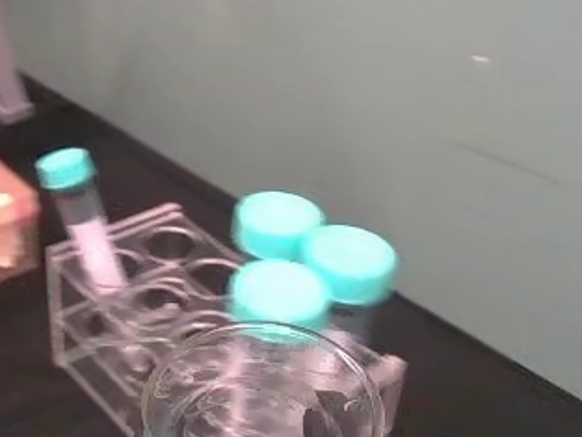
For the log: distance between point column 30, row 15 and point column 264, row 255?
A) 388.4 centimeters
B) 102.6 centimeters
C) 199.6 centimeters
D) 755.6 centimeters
B
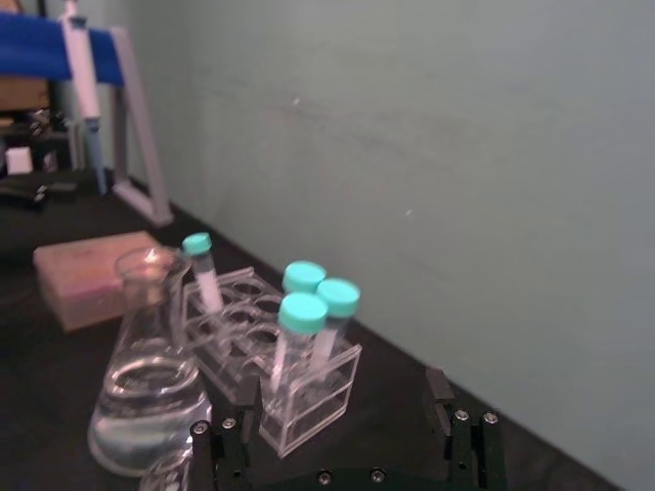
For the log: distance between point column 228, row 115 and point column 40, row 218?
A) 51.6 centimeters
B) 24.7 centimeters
A
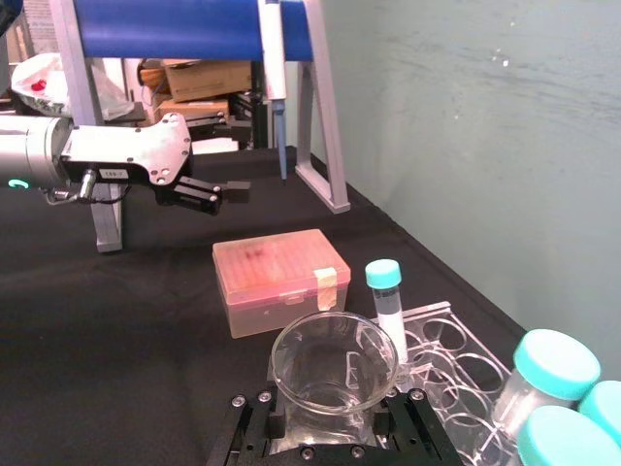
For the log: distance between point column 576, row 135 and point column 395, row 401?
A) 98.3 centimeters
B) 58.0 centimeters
B
